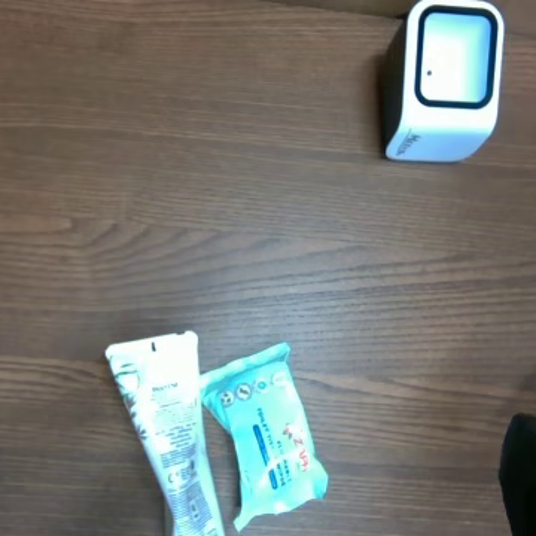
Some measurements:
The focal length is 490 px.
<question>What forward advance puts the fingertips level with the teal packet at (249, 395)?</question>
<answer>23.3 cm</answer>
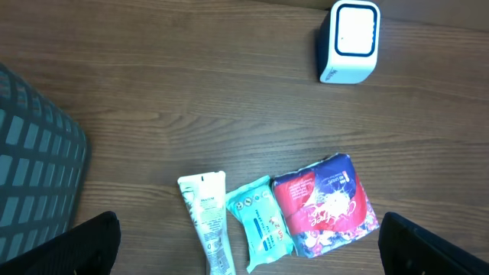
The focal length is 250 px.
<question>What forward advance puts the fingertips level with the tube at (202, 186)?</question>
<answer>24.1 cm</answer>
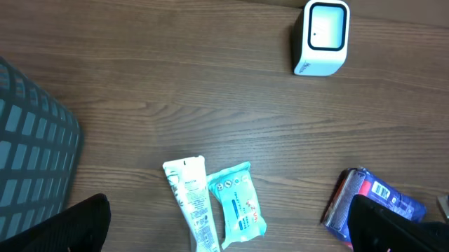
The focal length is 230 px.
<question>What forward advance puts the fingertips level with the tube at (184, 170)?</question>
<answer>24.1 cm</answer>
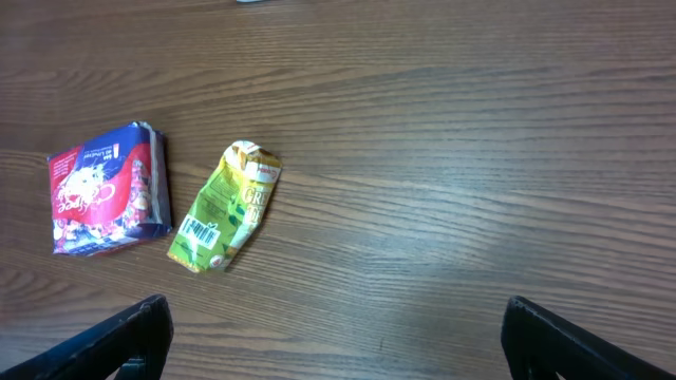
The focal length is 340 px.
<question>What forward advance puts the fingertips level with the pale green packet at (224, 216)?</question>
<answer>22.1 cm</answer>
